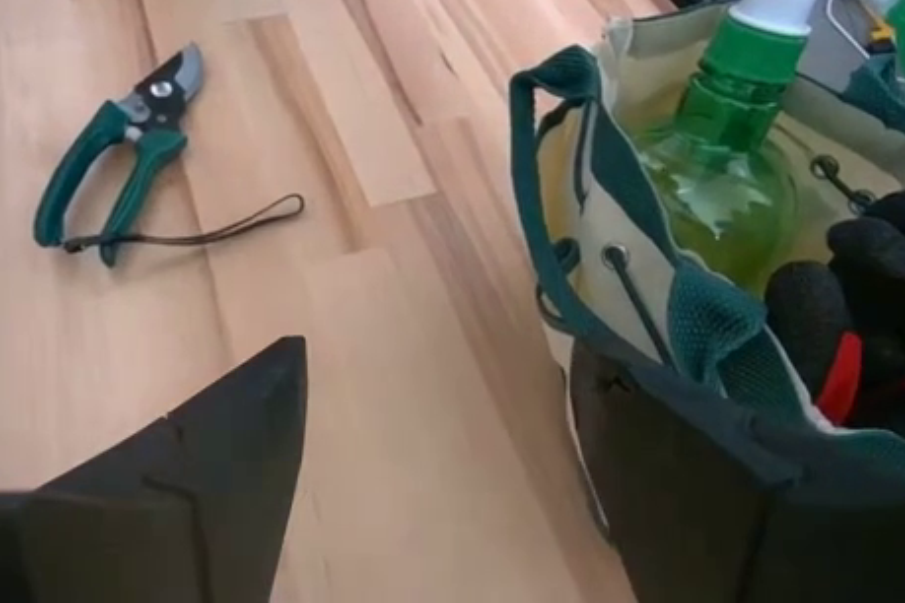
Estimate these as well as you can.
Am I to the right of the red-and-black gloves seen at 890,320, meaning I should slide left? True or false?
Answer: False.
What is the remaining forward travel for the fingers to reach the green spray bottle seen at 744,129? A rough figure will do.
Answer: Close to 136 mm.
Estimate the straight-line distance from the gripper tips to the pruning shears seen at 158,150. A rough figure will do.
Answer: Estimated at 294 mm.
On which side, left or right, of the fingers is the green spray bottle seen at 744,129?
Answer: Right for the green spray bottle seen at 744,129.
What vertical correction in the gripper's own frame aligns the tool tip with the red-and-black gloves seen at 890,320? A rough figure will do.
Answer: Move 24 mm down.
